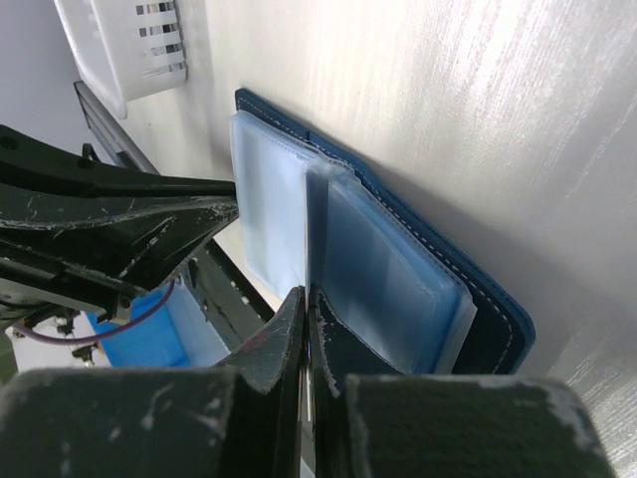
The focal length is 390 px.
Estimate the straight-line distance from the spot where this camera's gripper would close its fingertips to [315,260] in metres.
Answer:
0.01

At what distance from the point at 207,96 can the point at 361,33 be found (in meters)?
0.13

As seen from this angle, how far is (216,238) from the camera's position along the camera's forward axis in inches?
11.90

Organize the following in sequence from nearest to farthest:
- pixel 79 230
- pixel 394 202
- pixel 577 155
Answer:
pixel 577 155 < pixel 394 202 < pixel 79 230

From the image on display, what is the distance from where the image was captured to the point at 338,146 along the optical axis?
13.8 centimetres

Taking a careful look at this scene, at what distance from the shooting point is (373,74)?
0.11 meters

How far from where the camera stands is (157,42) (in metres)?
0.20

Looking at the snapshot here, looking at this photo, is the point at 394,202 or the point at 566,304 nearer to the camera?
the point at 566,304

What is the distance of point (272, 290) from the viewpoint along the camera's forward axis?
20.1 centimetres

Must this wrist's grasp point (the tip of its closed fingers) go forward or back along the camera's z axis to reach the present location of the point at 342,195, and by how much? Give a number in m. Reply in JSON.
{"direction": "back", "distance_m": 0.022}

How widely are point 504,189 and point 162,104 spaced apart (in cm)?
26.1

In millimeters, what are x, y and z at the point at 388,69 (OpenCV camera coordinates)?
(19, -48, 107)

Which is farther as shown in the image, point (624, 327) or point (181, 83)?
point (181, 83)

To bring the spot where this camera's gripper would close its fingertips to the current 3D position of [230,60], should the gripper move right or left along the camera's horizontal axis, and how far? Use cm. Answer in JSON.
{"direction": "left", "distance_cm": 3.6}

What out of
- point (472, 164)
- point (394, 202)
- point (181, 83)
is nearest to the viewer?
point (472, 164)

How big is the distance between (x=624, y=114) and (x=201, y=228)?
0.613 ft

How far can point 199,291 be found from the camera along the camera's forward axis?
1.309 feet

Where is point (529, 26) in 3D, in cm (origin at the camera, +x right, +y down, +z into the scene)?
(4.1, -4.2, 7.6)

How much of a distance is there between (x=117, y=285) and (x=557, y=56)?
0.22 metres

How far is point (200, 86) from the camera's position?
21.5 centimetres

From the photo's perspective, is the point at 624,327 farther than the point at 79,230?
No

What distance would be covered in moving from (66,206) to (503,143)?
18.6 centimetres

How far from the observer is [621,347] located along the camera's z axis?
85 mm

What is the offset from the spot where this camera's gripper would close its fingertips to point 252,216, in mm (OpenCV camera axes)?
(-28, -33, 40)

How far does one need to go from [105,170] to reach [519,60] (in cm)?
19.2

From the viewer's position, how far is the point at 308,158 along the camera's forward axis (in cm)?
13.9

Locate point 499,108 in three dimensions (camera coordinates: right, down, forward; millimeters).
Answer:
(40, -30, 87)
